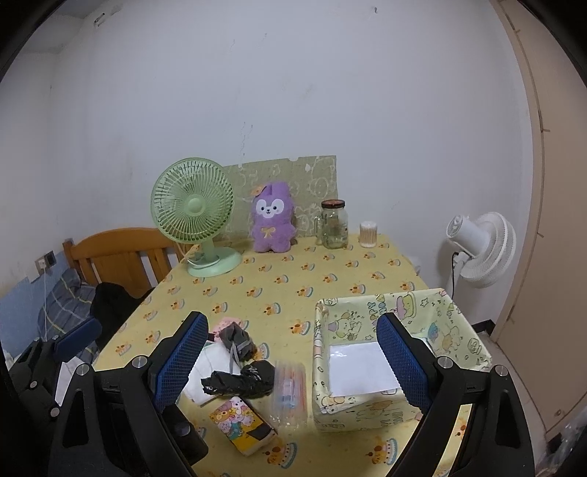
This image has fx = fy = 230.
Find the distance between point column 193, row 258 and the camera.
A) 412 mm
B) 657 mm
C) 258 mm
B
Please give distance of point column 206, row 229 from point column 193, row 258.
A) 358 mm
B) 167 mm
B
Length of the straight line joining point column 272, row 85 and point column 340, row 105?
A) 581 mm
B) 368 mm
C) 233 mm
C
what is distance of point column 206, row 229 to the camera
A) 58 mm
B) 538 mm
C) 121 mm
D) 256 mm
B
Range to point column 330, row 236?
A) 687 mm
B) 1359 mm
A
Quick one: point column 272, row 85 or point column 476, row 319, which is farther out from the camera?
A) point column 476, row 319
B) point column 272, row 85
A
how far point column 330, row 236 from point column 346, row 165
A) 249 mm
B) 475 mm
A
